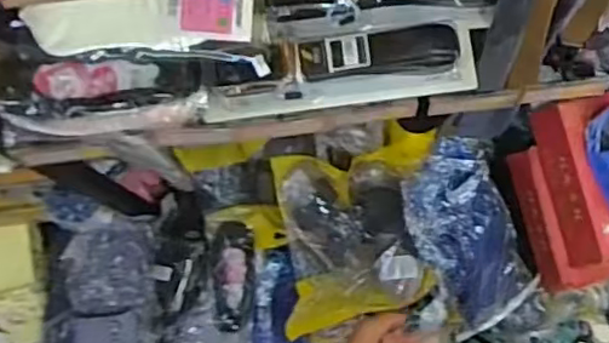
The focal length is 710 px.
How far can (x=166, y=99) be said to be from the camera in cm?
75.9

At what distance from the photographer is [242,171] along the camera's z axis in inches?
48.35

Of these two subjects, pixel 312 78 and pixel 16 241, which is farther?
pixel 16 241

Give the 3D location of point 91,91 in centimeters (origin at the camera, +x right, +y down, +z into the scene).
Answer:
(-21.8, -8.2, 79.8)

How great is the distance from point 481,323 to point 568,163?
38.1 cm

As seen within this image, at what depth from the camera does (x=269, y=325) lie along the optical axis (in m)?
1.358

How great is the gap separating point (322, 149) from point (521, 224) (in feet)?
1.303

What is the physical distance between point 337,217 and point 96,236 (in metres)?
0.409

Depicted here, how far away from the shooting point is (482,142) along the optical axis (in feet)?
4.139

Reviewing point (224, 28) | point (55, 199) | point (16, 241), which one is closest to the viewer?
point (224, 28)

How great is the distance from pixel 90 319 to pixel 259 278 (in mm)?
291

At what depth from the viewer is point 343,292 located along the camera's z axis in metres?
1.266

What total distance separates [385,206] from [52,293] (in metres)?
0.626

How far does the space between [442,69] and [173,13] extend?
288mm

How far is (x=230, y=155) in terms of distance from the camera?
48.41 inches

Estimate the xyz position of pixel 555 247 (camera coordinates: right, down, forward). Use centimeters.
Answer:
(43.6, 13.2, 117.8)

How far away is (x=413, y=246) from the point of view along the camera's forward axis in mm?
1256

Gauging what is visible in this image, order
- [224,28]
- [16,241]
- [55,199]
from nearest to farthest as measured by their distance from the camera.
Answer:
[224,28] < [55,199] < [16,241]

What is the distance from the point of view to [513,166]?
1.261 meters

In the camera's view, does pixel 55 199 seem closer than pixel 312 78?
No

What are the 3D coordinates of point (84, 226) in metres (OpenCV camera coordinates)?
(-0.353, 0.092, 1.233)

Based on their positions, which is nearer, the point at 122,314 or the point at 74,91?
the point at 74,91

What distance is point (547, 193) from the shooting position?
1170 mm
